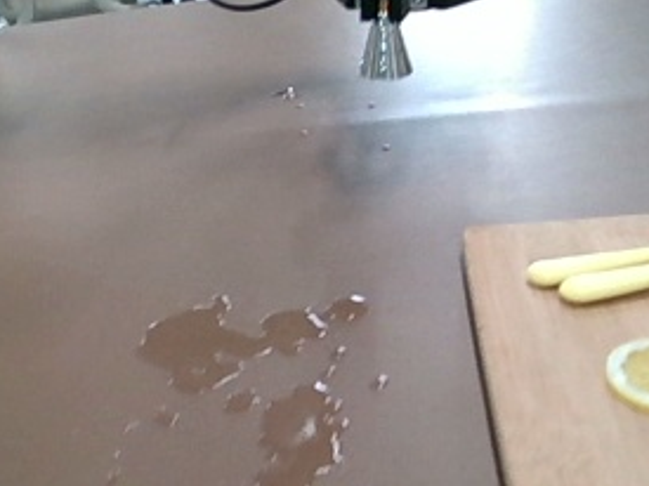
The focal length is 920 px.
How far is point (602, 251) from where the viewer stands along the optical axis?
0.564 meters

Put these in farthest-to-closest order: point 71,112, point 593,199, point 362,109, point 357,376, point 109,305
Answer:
point 71,112 → point 362,109 → point 593,199 → point 109,305 → point 357,376

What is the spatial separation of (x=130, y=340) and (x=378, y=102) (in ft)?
1.519

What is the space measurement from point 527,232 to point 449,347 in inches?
4.58

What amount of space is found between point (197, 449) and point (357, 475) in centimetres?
8.5

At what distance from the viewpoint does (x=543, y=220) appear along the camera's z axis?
651 millimetres

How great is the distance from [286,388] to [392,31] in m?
0.376

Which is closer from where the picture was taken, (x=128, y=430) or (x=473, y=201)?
(x=128, y=430)

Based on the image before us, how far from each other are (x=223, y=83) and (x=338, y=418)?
68.9 cm

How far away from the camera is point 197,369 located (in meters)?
0.526

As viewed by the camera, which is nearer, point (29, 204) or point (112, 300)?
point (112, 300)

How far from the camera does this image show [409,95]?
952 millimetres

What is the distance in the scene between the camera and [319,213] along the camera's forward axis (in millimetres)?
709

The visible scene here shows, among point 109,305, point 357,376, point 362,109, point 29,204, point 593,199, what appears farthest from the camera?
point 362,109

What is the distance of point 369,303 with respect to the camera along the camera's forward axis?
1.884 ft

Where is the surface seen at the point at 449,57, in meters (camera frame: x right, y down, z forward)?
(0.138, -0.209, 1.061)

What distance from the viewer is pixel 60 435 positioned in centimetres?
47.9

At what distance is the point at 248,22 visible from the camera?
1.380 meters

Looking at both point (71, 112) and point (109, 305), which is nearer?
point (109, 305)

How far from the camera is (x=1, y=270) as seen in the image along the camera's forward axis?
680 millimetres

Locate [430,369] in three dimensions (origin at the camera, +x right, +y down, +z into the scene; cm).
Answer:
(5.6, 6.8, 50.2)

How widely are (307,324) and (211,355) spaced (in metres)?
0.062

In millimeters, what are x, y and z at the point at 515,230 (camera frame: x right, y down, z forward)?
(120, -8, 603)
